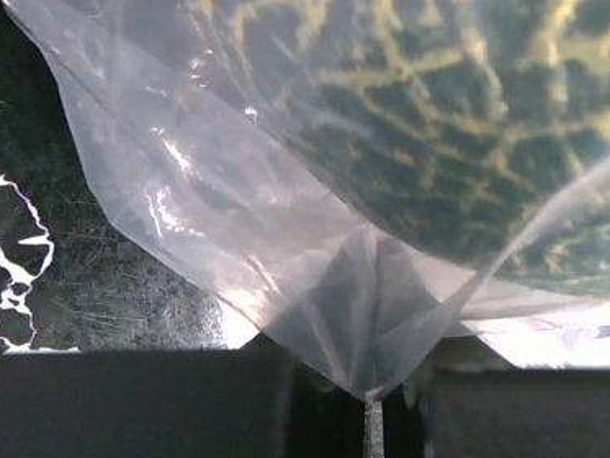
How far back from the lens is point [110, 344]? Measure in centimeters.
16.0 cm

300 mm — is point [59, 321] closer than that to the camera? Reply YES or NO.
YES

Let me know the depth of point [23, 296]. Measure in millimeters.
144 mm

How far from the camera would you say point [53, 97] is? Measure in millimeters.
124 mm

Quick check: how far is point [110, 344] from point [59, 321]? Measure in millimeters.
14 mm

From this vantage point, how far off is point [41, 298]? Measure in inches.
5.7 in

